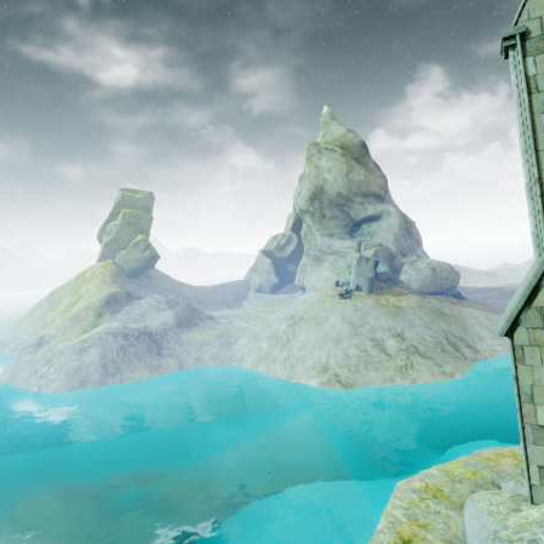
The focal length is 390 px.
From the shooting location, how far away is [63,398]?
120 feet

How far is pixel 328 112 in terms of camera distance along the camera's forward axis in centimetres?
5807

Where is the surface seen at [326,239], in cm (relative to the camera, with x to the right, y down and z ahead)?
(714, -463, 5180)

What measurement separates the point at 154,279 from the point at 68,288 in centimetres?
1416

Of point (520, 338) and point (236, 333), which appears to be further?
point (236, 333)

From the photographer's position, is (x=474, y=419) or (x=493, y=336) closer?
(x=474, y=419)

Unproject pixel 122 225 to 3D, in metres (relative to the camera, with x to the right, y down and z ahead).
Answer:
(-27.10, -8.60, 68.52)

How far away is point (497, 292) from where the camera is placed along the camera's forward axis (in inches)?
2275

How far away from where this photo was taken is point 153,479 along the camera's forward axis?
99.0ft

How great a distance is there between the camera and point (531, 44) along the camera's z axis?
319 inches

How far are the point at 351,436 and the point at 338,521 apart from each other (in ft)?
36.2

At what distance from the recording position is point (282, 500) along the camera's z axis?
20.6m

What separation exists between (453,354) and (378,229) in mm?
19949

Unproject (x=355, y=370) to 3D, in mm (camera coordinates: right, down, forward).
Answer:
(6962, 8043, 34283)

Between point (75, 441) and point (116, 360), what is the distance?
8935mm

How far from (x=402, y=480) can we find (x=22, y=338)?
194ft

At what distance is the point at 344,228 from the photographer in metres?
53.4

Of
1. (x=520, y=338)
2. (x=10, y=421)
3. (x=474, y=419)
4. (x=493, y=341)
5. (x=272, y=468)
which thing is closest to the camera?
(x=520, y=338)

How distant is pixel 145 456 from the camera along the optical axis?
3157cm

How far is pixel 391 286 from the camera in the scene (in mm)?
44172

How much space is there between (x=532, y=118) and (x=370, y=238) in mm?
42710

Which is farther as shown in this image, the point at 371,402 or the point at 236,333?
the point at 236,333

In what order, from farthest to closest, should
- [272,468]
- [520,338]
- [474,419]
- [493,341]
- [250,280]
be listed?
[250,280] → [493,341] → [474,419] → [272,468] → [520,338]
